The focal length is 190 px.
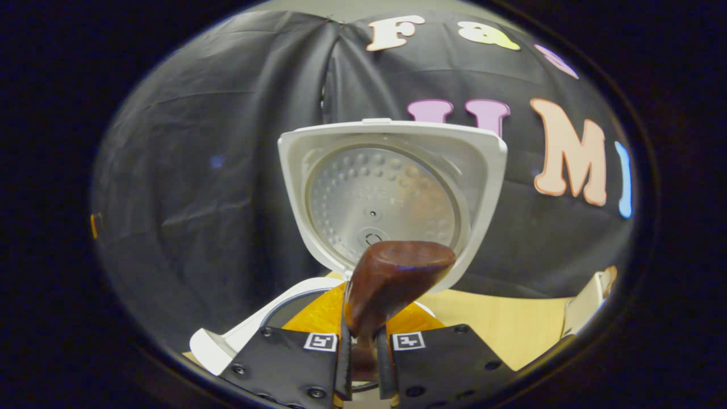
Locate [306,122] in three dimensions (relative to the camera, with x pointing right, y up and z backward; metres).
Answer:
(-0.188, 0.323, -0.526)

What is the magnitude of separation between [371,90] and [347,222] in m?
0.582

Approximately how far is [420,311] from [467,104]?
0.569 metres

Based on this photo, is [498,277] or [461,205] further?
[498,277]

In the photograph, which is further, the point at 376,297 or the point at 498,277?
the point at 498,277

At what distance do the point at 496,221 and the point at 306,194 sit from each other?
516mm

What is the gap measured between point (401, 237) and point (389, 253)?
0.428 ft

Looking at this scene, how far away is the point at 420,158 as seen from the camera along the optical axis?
13.6cm

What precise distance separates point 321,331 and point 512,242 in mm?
587

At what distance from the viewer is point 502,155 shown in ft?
0.327

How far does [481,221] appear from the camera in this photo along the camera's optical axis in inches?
5.27

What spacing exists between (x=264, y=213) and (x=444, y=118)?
62.1 centimetres

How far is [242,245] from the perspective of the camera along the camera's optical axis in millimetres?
427

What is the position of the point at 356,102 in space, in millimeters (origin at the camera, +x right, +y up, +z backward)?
(-23, 415, -533)

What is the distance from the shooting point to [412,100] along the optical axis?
0.471m

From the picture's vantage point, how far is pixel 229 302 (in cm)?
37.9

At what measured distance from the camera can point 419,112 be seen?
1.555 ft

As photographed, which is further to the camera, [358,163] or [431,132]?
[358,163]

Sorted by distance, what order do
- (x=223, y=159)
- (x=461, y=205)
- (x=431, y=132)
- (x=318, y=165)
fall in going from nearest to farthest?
(x=431, y=132) < (x=461, y=205) < (x=318, y=165) < (x=223, y=159)

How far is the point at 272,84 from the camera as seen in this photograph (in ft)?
1.264

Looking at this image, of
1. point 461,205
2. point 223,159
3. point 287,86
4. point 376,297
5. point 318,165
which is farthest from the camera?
point 287,86

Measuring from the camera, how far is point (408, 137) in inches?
5.02

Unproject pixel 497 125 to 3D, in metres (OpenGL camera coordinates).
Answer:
(0.372, 0.262, -0.351)
